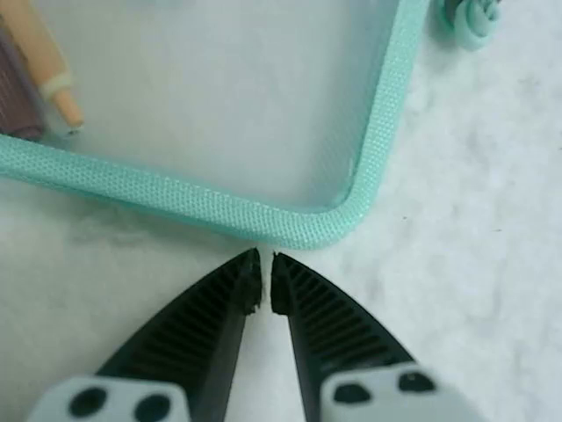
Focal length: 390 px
> How far back from the lens is the surface at column 149, row 233 (centimeters)? Reply in plain English.
Somewhere near 15.0 centimeters.
> How far away does the surface at column 194, row 305 sit from the point where this was shot (centimeters)? Reply in plain English.
10.7 centimeters.
> Check if the surface at column 80, row 192 is closer to camera than the surface at column 286, row 63. Return a boolean.
True
> What's the depth of the surface at column 87, row 134 in this frame (centimeters)? Reply in plain English.
I'd say 15.0 centimeters.
> Camera-to-surface at column 61, row 235 range (centimeters)? Reply in plain English.
Maybe 14.5 centimeters.
